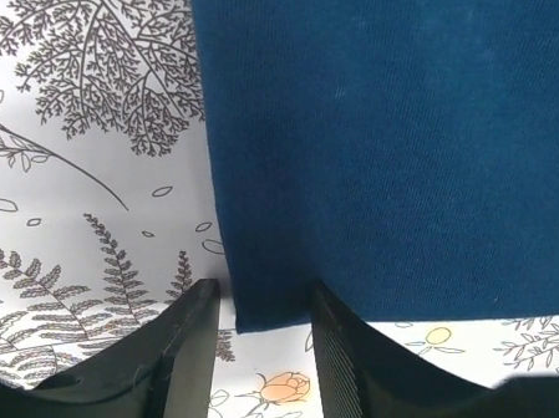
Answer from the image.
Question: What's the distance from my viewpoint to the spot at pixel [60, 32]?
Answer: 108 mm

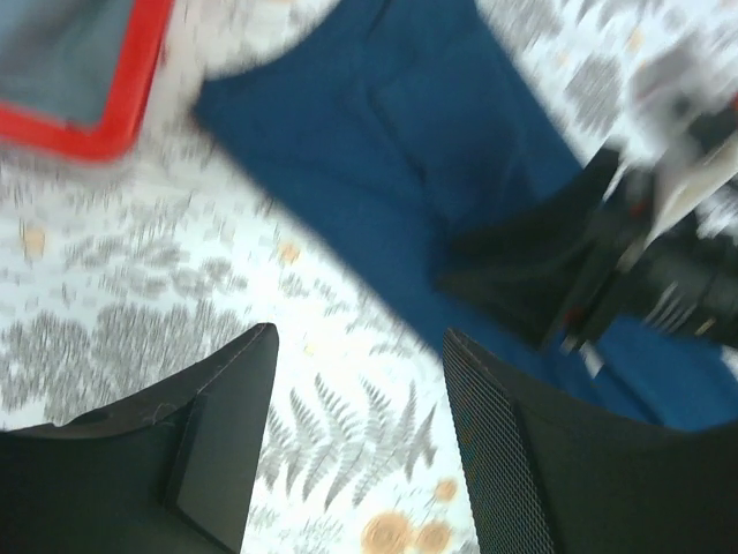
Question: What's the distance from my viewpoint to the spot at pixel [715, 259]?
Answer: 221 mm

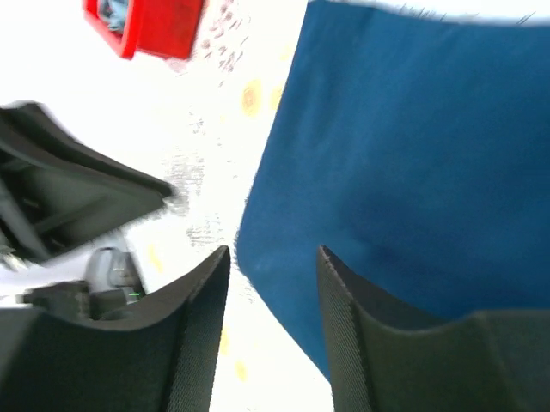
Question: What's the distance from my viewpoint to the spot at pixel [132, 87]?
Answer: 585 mm

